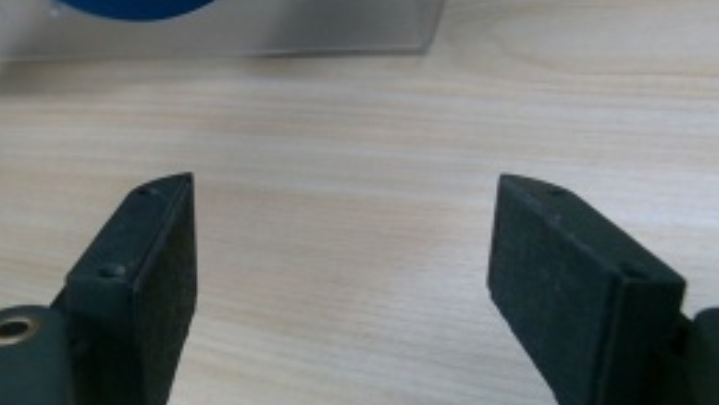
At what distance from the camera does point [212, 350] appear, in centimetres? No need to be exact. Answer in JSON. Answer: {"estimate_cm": 16}
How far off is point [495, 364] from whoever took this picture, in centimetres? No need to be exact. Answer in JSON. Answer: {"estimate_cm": 14}
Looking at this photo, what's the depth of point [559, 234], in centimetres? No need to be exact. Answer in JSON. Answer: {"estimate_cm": 8}
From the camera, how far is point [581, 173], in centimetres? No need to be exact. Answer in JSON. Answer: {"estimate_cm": 16}
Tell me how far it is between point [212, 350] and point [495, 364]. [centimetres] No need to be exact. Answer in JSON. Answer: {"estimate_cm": 7}
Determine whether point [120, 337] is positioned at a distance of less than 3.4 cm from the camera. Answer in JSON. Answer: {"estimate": false}
